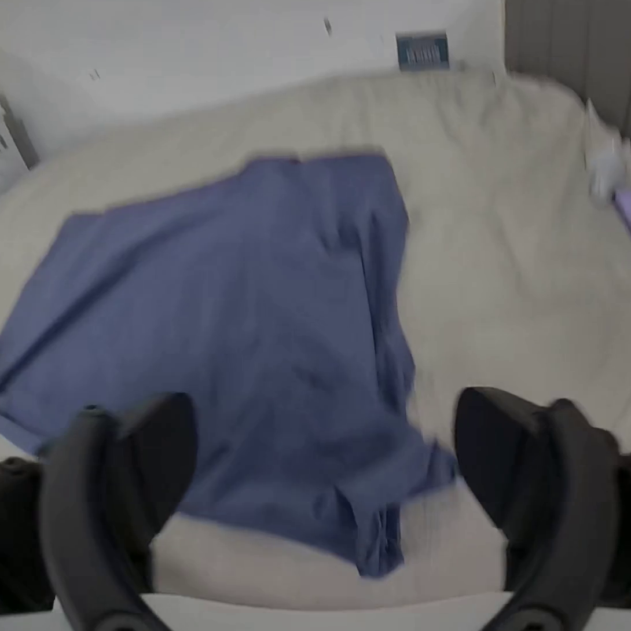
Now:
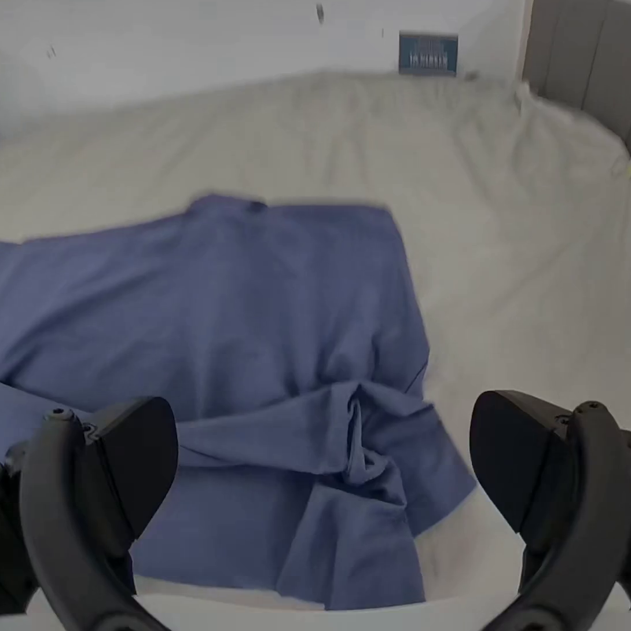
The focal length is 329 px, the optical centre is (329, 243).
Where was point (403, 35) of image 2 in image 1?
[399, 36]
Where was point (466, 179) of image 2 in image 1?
[442, 132]
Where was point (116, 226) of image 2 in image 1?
[185, 187]
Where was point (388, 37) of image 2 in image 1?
[386, 40]
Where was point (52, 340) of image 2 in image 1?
[143, 256]
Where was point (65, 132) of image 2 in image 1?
[116, 141]
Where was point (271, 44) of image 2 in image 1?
[289, 56]
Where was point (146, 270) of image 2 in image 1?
[215, 205]
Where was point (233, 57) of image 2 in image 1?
[257, 69]
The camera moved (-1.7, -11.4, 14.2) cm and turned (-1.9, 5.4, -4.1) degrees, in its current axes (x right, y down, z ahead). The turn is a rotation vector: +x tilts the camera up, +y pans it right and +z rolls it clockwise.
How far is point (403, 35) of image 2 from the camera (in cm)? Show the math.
Same point in image 1: (399, 36)
Lens distortion: too large to triangulate
Depth ~ 80.6 cm
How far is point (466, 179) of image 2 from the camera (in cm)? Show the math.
Same point in image 1: (442, 132)
Lens distortion: too large to triangulate
Depth ~ 39.3 cm
